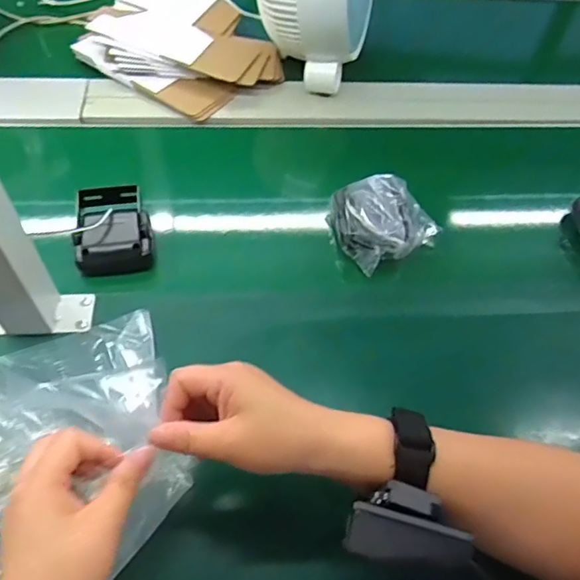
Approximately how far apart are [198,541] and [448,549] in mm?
191

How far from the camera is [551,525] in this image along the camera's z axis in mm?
317

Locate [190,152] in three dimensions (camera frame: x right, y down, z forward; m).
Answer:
(-0.241, -0.334, 1.260)

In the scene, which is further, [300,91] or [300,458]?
[300,91]

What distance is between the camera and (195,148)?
125.2 centimetres

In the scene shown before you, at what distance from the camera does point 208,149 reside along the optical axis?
1242mm

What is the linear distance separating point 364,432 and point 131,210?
32.8cm

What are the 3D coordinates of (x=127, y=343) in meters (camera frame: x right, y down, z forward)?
(-0.141, 0.047, 0.453)

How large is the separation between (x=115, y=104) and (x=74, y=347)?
13.46 inches

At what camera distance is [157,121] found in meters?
0.640

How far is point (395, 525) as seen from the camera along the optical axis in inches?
11.75

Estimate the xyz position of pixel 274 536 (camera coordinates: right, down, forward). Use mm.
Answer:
(-11, 179, 377)

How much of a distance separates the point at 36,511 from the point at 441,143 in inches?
32.50

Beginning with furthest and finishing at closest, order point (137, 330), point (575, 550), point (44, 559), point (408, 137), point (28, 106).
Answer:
1. point (408, 137)
2. point (28, 106)
3. point (137, 330)
4. point (575, 550)
5. point (44, 559)

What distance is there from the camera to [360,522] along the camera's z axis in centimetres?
30.0

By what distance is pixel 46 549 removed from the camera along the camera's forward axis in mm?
264

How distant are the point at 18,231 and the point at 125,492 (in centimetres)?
21.6

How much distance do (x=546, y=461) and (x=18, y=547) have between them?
0.308 m

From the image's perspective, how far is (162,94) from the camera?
0.647 m

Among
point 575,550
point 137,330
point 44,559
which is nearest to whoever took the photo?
point 44,559

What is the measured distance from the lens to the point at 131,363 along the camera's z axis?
1.450 feet

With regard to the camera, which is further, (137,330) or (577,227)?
(577,227)
